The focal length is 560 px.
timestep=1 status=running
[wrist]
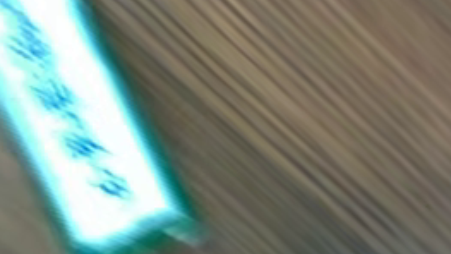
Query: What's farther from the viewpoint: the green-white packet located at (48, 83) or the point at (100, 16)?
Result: The point at (100, 16)
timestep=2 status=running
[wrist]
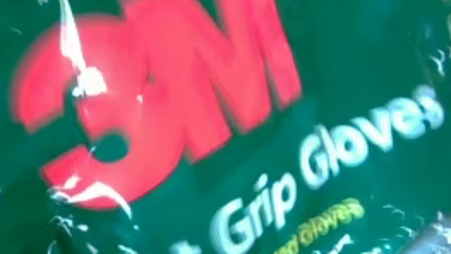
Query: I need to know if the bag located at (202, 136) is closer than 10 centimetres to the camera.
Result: No
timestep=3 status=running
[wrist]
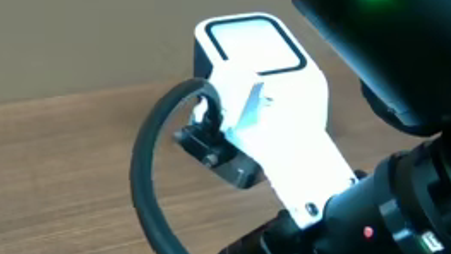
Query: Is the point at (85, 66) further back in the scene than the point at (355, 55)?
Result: Yes
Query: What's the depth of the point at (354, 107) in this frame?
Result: 60.2 centimetres
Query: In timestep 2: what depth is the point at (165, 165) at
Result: 13.6 centimetres
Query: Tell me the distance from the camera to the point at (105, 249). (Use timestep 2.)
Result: 12.9 centimetres
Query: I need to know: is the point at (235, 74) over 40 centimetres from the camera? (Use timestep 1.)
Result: No
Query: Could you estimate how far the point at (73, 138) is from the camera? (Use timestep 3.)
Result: 51.5 centimetres
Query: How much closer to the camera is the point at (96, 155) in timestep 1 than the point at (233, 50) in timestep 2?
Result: 2.2 centimetres
